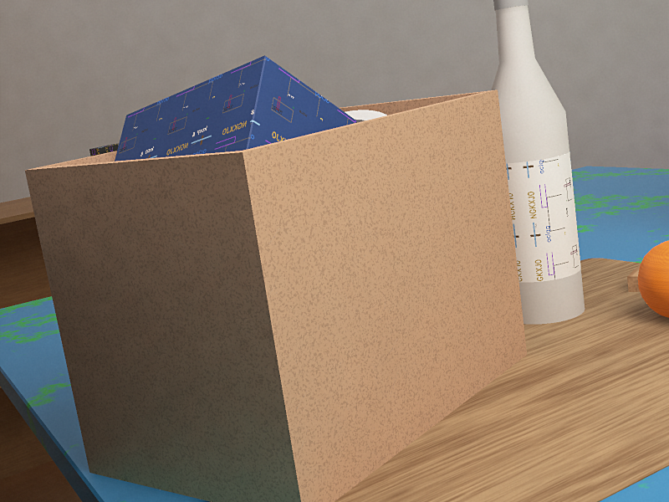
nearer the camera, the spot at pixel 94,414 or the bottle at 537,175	The spot at pixel 94,414.
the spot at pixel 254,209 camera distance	0.507 metres.
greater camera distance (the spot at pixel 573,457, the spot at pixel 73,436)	The spot at pixel 73,436.
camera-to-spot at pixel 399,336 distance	0.621 metres.
